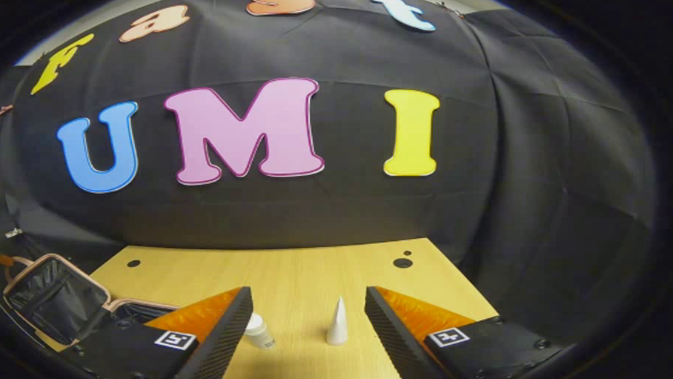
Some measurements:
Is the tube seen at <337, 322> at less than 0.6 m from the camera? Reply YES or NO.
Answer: YES.
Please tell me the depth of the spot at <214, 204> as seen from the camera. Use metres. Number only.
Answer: 0.543
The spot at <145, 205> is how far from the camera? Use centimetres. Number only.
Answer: 49.5
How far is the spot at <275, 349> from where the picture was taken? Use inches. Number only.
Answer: 12.1
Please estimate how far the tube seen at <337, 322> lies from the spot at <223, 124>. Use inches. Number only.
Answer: 20.7
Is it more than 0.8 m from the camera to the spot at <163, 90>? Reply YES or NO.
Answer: NO.
